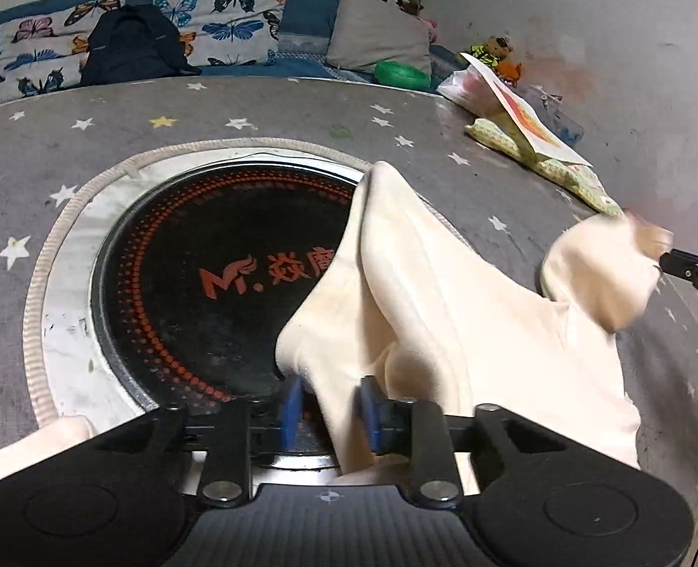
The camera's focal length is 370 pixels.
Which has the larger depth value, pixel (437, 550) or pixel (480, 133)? pixel (480, 133)
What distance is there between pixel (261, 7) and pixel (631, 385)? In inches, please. 71.0
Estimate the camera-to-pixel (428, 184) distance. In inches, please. 13.6
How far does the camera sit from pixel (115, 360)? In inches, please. 6.0
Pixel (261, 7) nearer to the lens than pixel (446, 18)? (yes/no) Yes
